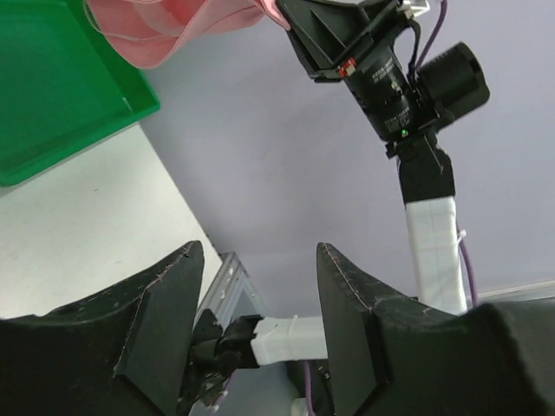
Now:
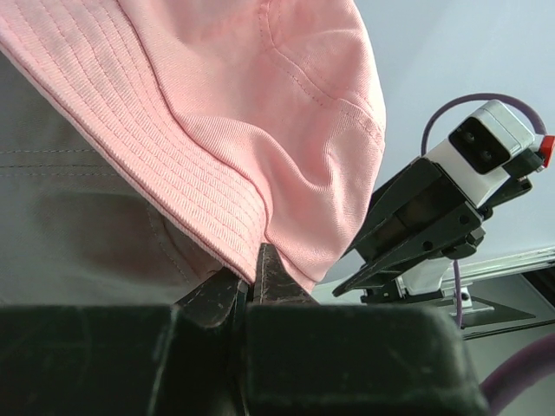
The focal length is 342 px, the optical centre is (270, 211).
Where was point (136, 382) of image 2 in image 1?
on the gripper
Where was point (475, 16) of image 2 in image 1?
out of view
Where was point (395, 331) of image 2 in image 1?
on the gripper
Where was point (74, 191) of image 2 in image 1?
out of view
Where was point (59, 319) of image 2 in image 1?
on the gripper
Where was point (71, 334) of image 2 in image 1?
on the gripper
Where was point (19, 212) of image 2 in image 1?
out of view
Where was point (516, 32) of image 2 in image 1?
out of view
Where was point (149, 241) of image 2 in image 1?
out of view
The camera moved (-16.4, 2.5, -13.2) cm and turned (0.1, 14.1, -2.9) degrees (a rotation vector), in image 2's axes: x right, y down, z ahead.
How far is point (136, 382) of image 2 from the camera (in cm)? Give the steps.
Match in image 1: it moves with the camera, so can't triangulate
Depth by eye ≈ 3.0 cm
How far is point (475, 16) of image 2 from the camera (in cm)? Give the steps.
Match in image 1: out of view, so can't triangulate
Depth by eye ≈ 70.1 cm
